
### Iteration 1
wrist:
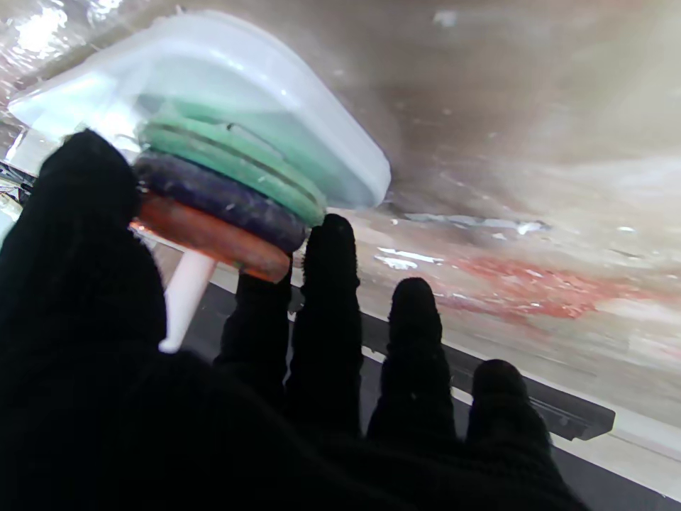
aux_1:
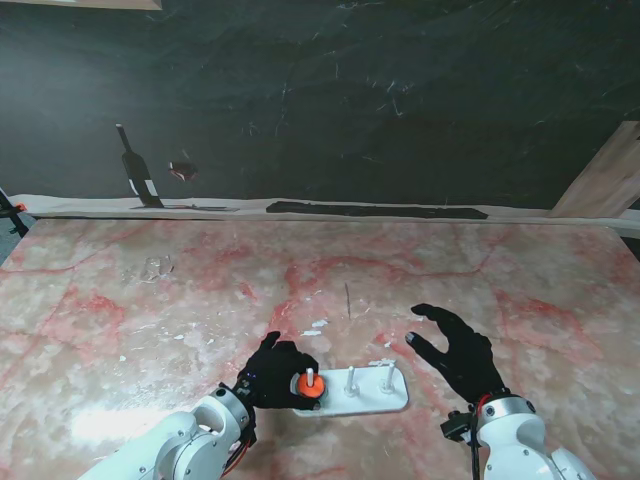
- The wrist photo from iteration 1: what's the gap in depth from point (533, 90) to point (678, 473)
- 332 mm.

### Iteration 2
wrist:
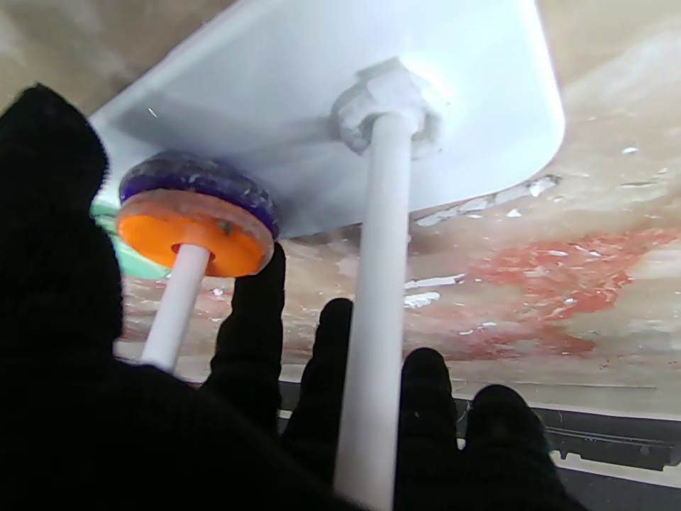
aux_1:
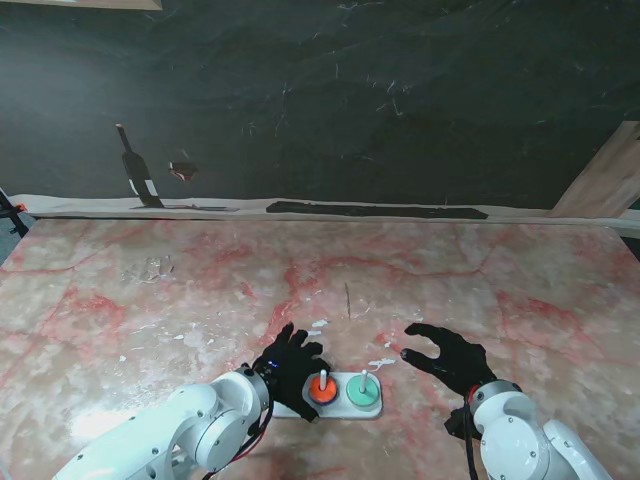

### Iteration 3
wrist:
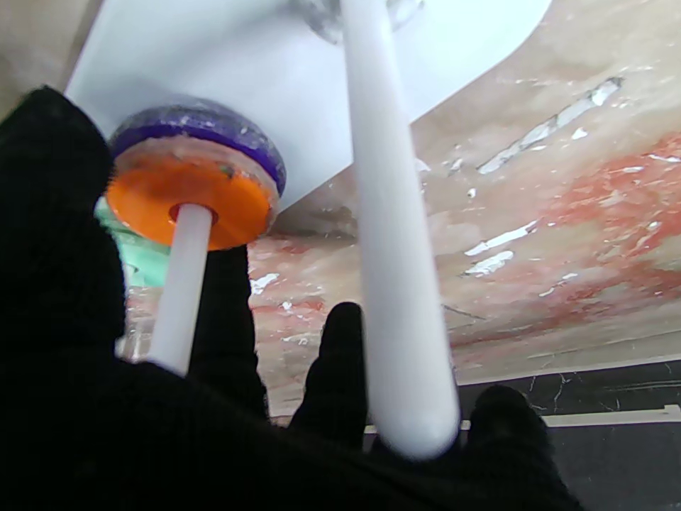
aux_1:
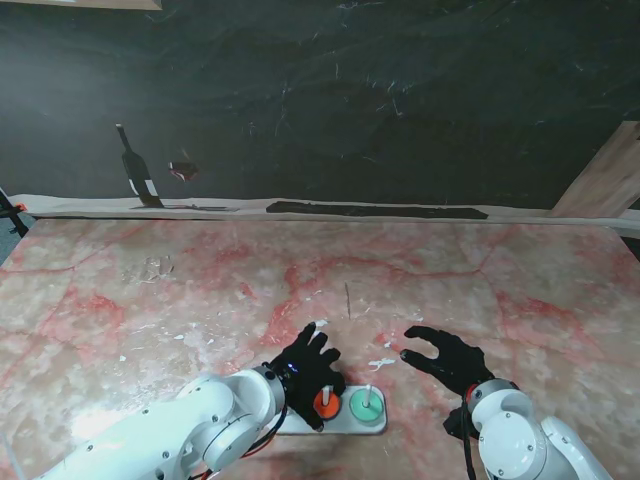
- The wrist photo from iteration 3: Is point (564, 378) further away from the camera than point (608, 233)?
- Yes.
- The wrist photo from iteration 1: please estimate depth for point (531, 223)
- 130 mm.
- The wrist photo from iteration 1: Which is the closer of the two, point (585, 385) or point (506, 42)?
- Point (506, 42).
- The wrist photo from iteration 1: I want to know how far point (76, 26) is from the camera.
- 107 mm.
